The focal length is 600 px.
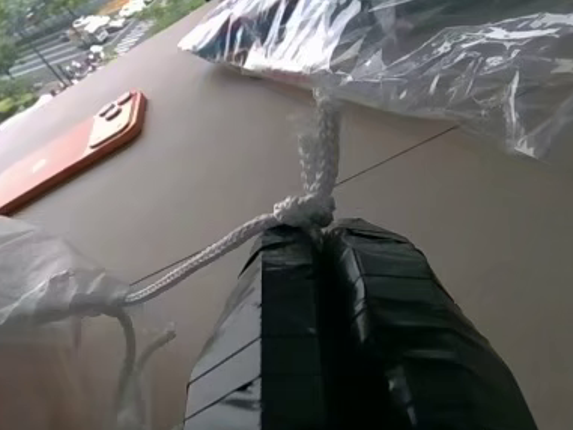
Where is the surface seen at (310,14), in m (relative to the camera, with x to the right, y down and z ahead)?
(0.014, -0.115, 0.335)

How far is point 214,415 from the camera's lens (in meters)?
0.06

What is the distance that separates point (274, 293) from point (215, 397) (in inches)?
0.59

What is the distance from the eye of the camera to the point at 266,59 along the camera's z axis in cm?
36.1

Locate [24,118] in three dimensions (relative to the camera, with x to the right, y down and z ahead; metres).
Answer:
(-0.285, -0.106, 0.629)

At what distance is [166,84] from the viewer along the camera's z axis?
509 millimetres

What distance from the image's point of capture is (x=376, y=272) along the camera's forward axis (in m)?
0.07

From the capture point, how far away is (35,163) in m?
0.50

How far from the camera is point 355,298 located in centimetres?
7.1

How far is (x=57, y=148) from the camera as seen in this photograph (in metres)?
0.50

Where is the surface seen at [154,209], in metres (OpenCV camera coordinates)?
(-0.075, -0.003, 0.335)

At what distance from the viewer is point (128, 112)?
0.47 metres

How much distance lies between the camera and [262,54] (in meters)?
0.37
